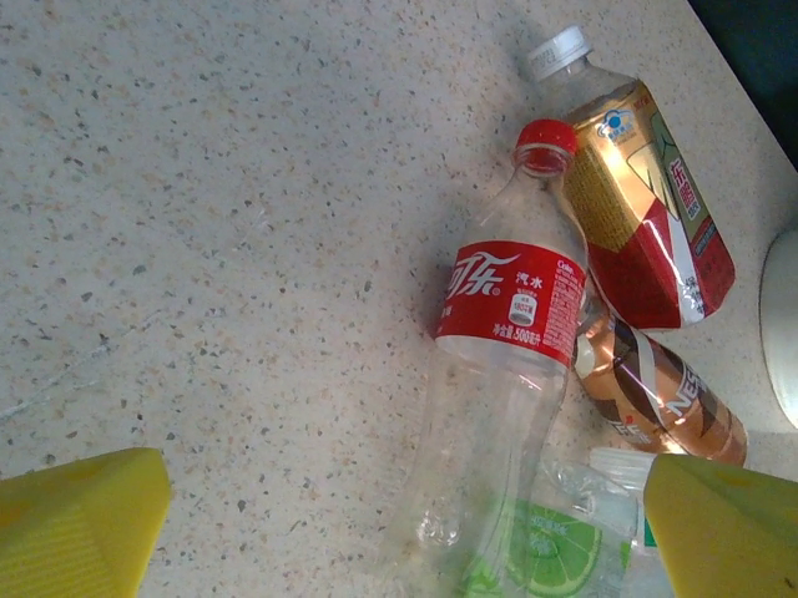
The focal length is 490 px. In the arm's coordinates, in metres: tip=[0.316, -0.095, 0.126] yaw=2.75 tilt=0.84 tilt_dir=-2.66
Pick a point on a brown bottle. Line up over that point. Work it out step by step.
Brown bottle: at (644, 389)
Where the gripper would land: (231, 419)
Offset right in the image ≈ 0.207 m
Offset up in the image ≈ 0.009 m
Image right, in the arm's axes = (cos(yaw), sin(yaw)) = (cos(2.75), sin(2.75)) = (-0.924, 0.382)
Image up, in the arm's axes = (-sin(yaw), cos(yaw)) = (-0.382, -0.924)
Move = offset right * image right + offset up * image up = 0.207 * (-0.924, 0.382) + 0.009 * (-0.382, -0.924) = (-0.195, 0.071) m
New position = tip + move = (0.316, -0.095) + (-0.195, 0.071) = (0.121, -0.024) m
Length of the move = sqrt((-0.195)^2 + 0.071^2) = 0.208 m
Lined up already (within 0.02 m)? 0.208 >= 0.02, so no
